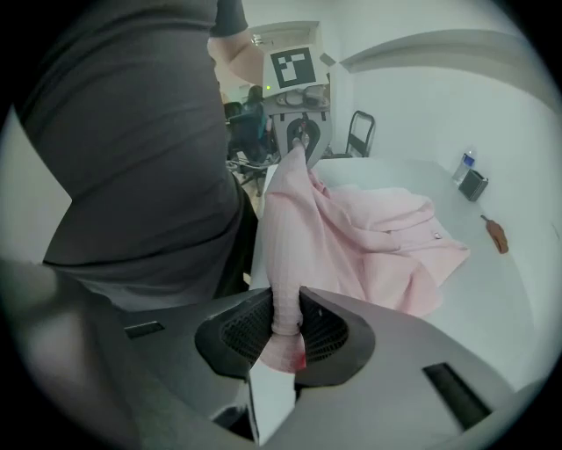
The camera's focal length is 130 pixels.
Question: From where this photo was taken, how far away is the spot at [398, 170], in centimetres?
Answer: The camera is 44.3 cm from the spot at [398, 170].

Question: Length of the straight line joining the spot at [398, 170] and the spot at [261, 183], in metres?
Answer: Around 1.566 m.

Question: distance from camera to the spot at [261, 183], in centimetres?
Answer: Roughly 175.0 cm.

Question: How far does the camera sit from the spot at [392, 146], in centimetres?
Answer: The camera is 83.9 cm from the spot at [392, 146].

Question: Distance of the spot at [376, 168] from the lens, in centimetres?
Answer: About 46.7 cm.

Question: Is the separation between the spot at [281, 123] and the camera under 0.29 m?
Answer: yes

